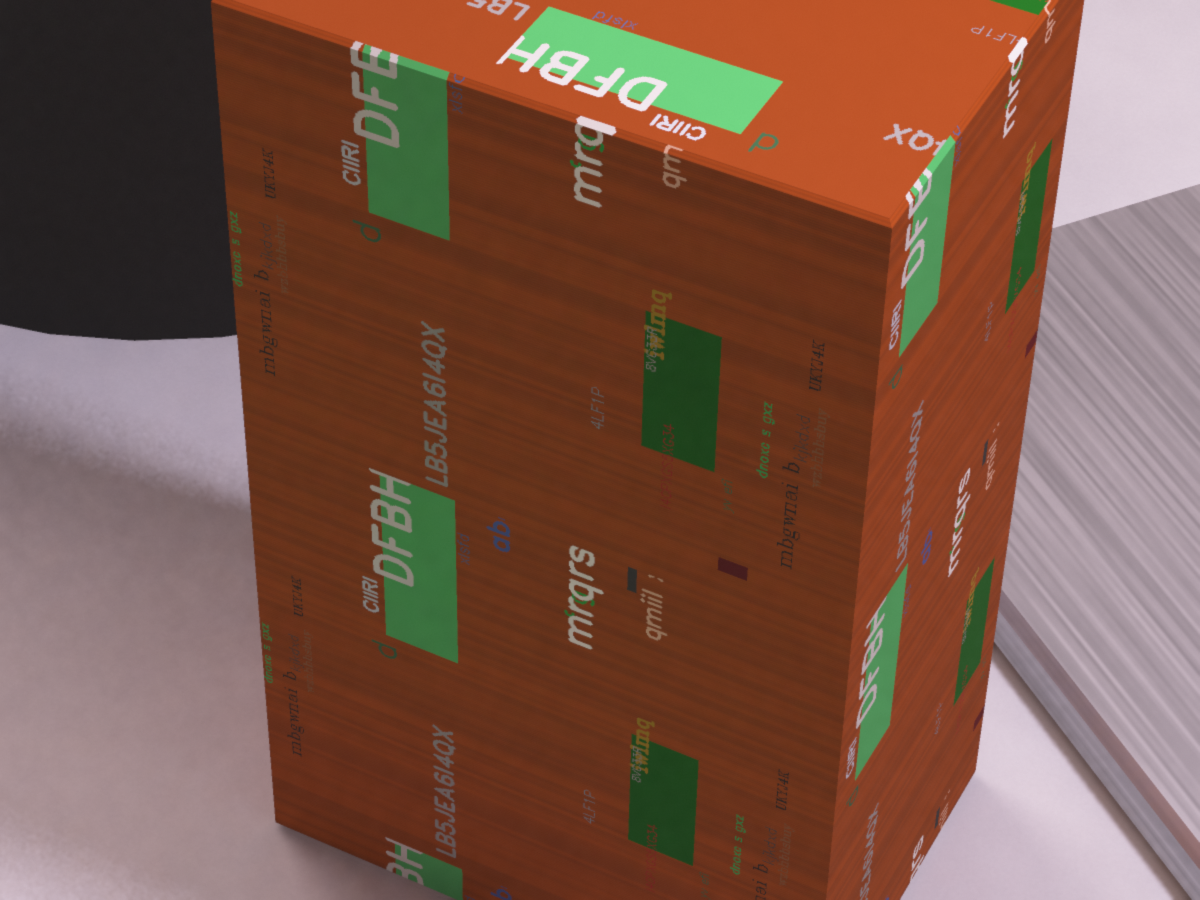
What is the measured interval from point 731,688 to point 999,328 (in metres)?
0.065

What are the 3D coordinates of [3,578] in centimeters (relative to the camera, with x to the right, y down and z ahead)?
(-10.8, 2.3, 59.7)

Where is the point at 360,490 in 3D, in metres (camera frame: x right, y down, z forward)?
(-0.036, 0.006, 0.489)

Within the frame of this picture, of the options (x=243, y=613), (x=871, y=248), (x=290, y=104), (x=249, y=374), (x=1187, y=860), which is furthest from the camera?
(x=243, y=613)

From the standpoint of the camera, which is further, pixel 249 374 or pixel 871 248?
pixel 249 374

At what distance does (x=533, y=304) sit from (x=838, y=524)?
0.167 ft

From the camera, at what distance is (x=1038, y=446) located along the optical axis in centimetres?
61.0

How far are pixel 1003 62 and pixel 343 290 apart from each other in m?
0.099

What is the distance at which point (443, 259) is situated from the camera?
0.449 metres

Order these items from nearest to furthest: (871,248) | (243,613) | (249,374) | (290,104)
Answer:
(871,248)
(290,104)
(249,374)
(243,613)

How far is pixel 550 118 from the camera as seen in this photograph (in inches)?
16.67

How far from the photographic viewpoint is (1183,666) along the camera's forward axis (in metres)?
0.569

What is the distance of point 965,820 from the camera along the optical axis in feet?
1.833

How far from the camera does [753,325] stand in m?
0.429

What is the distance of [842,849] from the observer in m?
0.495

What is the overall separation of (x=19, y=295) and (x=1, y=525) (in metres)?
0.056

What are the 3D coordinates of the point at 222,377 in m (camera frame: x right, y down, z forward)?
(-0.073, -0.014, 0.638)

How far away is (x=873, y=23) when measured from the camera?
438 mm

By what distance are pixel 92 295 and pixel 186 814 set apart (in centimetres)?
12.6

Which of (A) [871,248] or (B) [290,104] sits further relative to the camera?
(B) [290,104]

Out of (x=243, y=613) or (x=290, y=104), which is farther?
(x=243, y=613)

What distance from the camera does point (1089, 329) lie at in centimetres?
63.4

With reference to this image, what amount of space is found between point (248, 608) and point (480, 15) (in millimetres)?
184
